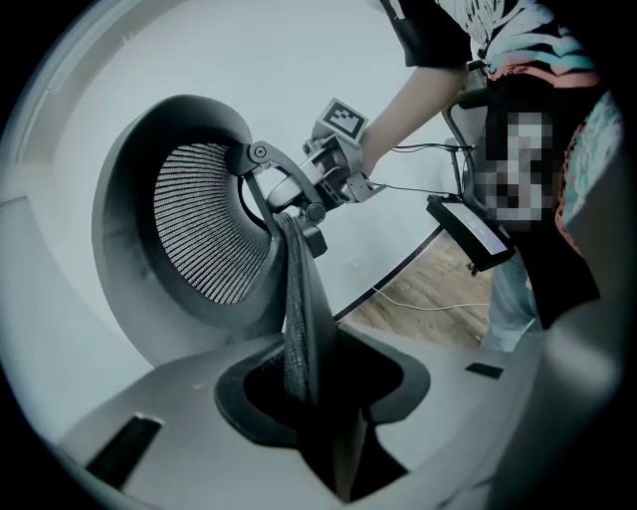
Please determine whether the spot at pixel (x=306, y=127) is closer to the camera than the spot at pixel (x=328, y=273). Write 1 for yes and 0 for no.
Answer:
1
How far do you reckon the spot at pixel (x=457, y=245) is from the spot at pixel (x=328, y=273)?
Answer:
around 105.5 centimeters
How far is the spot at pixel (x=273, y=141) from the spot at pixel (x=346, y=279)?
Answer:
around 90.5 centimeters
What is the true 3D distance from the spot at pixel (x=306, y=127) to the spot at pixel (x=436, y=302)?
Answer:
around 124.2 centimeters
i need the depth for the spot at pixel (x=346, y=279)
Answer:
around 100.6 centimeters
For this image, determine the depth of the spot at pixel (x=273, y=141).
Answer:
around 57.9 centimeters
Tell me how far into the scene the spot at pixel (x=407, y=307) sits, measured from the camera.
Answer:
around 89.6 centimeters
